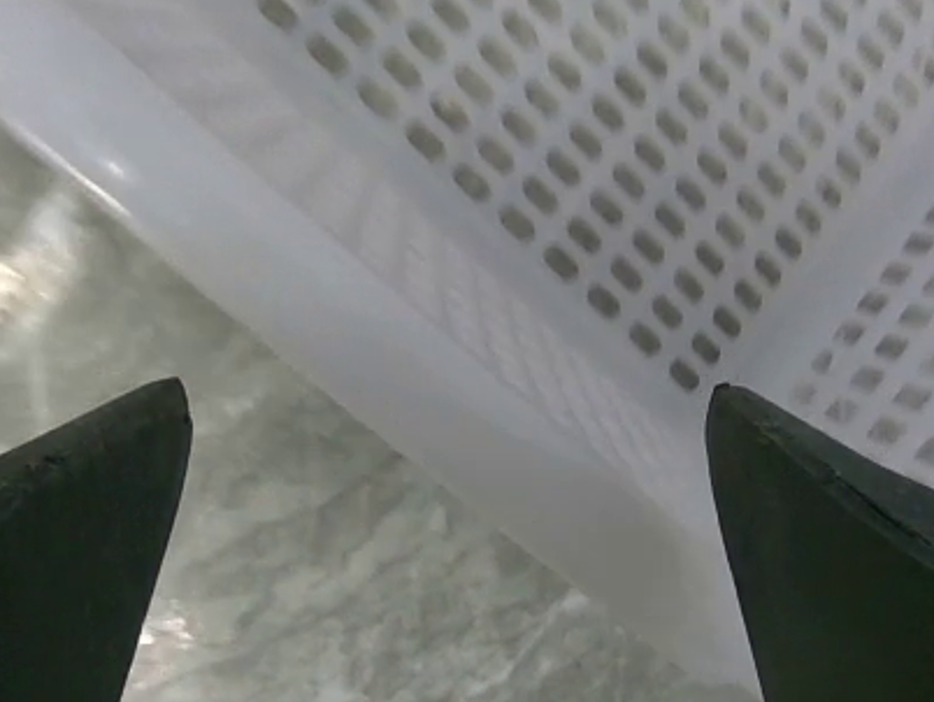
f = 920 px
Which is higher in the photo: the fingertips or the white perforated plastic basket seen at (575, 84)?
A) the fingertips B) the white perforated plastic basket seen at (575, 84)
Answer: B)
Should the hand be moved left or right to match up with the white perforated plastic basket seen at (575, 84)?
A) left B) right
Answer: B)
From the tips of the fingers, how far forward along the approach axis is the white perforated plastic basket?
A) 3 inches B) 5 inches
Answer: B)
